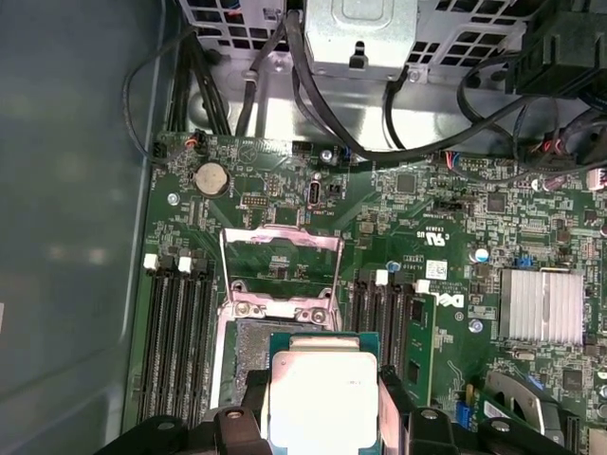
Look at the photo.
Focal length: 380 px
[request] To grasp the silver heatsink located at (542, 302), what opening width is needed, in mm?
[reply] 46
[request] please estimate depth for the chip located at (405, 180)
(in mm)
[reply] 239
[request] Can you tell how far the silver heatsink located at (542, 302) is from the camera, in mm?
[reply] 220
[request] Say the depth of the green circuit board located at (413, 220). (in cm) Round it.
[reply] 24
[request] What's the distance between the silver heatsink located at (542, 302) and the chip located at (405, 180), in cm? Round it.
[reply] 11
